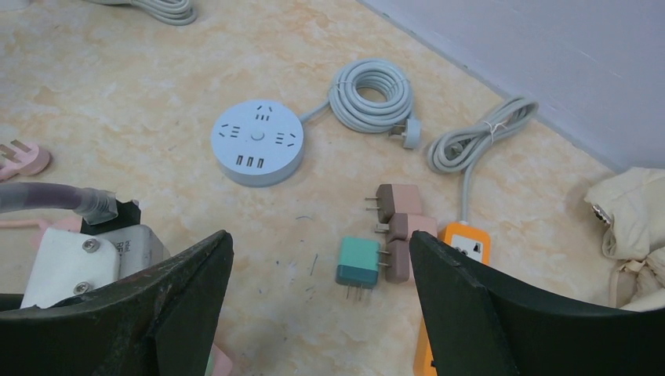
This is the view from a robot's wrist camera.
Question: If a horizontal line sweeps up the photo from its bottom edge, which would it touch first, the orange power strip or the pink plug at pixel (x=28, y=158)?
Answer: The orange power strip

Question: With only leftward moves allowed in the camera's view, which of the orange power strip or the pink plug at pixel (x=28, y=158) should be moved to close the gap between them?
Answer: The orange power strip

Question: Turn this picture upside down. Is the pink plug at pixel (x=28, y=158) then on the left or right of the orange power strip?
Answer: Right

Question: Once the picture is rotated 180 degrees, which would have the smaller top-origin y pixel value, the teal plug at pixel (x=356, y=274) or the pink plug at pixel (x=28, y=158)?
Answer: The teal plug

